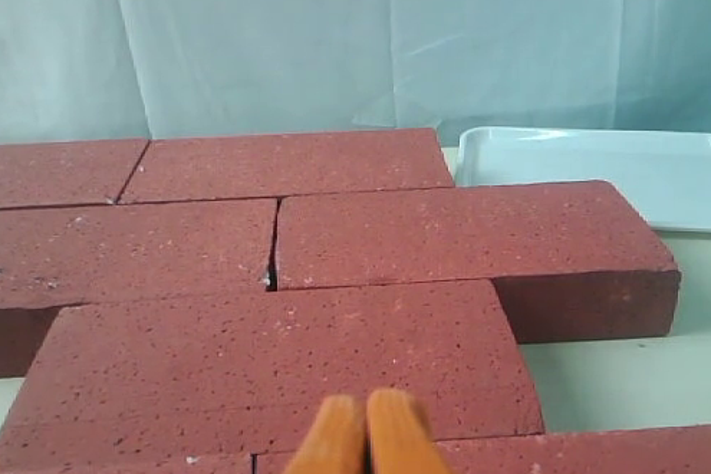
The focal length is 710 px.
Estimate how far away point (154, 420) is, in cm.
31.2
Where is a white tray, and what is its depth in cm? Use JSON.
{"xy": [688, 181], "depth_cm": 61.7}
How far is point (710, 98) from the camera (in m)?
0.716
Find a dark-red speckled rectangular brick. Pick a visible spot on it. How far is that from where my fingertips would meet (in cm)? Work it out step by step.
Where the fingertips would meet: pixel (369, 446), depth: about 12.0 cm
Dark-red speckled rectangular brick: pixel (210, 374), depth: about 33.7 cm
Ahead = object depth - fingertip depth = 33.7 - 12.0 = 21.7 cm
Right of the fingertips: about -7.6 cm
Down from the fingertips: about 2.3 cm
Total distance = sqrt(ahead^2 + right^2 + down^2) = sqrt(21.7^2 + (-7.6)^2 + 2.3^2) = 23.1 cm
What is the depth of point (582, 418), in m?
0.377
